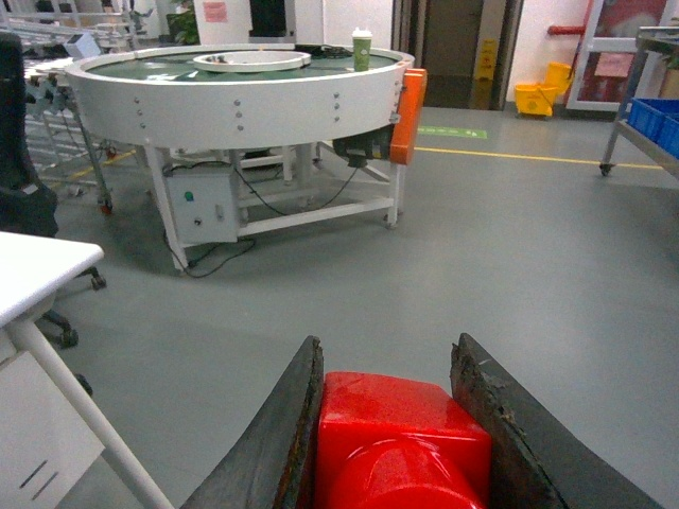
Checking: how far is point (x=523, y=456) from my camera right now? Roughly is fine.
around 7 cm
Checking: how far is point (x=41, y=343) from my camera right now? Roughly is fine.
around 75 cm
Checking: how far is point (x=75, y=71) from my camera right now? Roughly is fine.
around 179 cm
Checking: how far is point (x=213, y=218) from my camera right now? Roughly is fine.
around 185 cm
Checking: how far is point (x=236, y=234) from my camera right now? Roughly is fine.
around 191 cm
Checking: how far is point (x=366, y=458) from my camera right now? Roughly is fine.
around 7 cm
